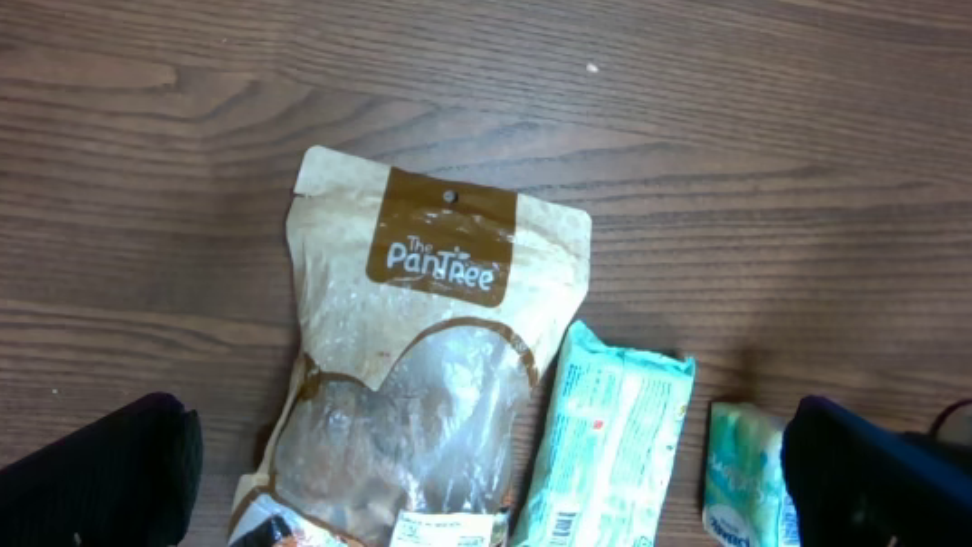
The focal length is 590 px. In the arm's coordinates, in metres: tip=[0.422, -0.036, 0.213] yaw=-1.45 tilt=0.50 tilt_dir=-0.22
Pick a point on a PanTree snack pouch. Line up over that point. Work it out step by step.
PanTree snack pouch: pixel (444, 265)
Going straight down, the gripper lands at: (397, 297)
Gap right in the image ≈ 0.023 m
Gap up in the image ≈ 0.014 m
Image right, in the arm's axes = (cos(yaw), sin(yaw)) = (cos(-1.45), sin(-1.45)) = (0.121, -0.993)
Image up, in the arm's axes = (-sin(yaw), cos(yaw)) = (0.993, 0.121)
Move = gap right × image right + gap up × image up = 0.023 × (0.121, -0.993) + 0.014 × (0.993, 0.121) = (0.017, -0.021) m
Target = tip + move = (0.422, -0.036) + (0.017, -0.021) = (0.439, -0.057) m
Length of the move = √(0.017² + (-0.021)²) = 0.027 m
Lined up already (within 0.02 m)? 0.027 ≥ 0.02, so no
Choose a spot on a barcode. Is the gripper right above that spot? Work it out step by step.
Barcode: pixel (565, 518)
Going straight down, the gripper lands at: (397, 297)
Gap right in the image ≈ 0.089 m
Gap up in the image ≈ -0.117 m
Image right, in the arm's axes = (cos(yaw), sin(yaw)) = (cos(-1.45), sin(-1.45)) = (0.121, -0.993)
Image up, in the arm's axes = (-sin(yaw), cos(yaw)) = (0.993, 0.121)
Move = gap right × image right + gap up × image up = 0.089 × (0.121, -0.993) + (-0.117) × (0.993, 0.121) = (-0.105, -0.103) m
Target = tip + move = (0.422, -0.036) + (-0.105, -0.103) = (0.317, -0.139) m
Length of the move = √((-0.105)² + (-0.103)²) = 0.147 m
Lined up (within 0.02 m)? 0.147 ≥ 0.02, so no
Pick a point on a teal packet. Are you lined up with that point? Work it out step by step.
Teal packet: pixel (621, 395)
Going straight down, the gripper lands at: (397, 297)
Gap right in the image ≈ 0.117 m
Gap up in the image ≈ -0.052 m
Image right, in the arm's axes = (cos(yaw), sin(yaw)) = (cos(-1.45), sin(-1.45)) = (0.121, -0.993)
Image up, in the arm's axes = (-sin(yaw), cos(yaw)) = (0.993, 0.121)
Move = gap right × image right + gap up × image up = 0.117 × (0.121, -0.993) + (-0.052) × (0.993, 0.121) = (-0.037, -0.122) m
Target = tip + move = (0.422, -0.036) + (-0.037, -0.122) = (0.385, -0.158) m
Length of the move = √((-0.037)² + (-0.122)²) = 0.127 m
Lined up (within 0.02 m)? 0.127 ≥ 0.02, so no
